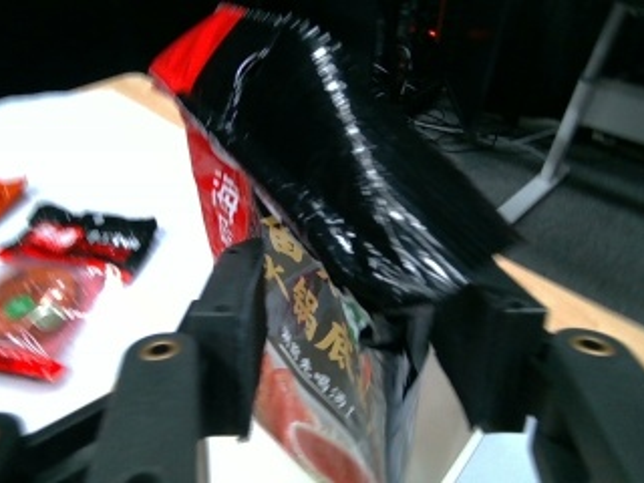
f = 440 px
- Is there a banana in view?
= No, no banana is visible.
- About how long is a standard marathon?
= About 42.2 kilometres
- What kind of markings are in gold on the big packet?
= Chinese characters
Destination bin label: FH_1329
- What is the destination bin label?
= FH_1329
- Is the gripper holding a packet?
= Yes, a large packet is between its jaws.
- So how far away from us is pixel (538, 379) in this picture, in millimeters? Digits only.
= 70
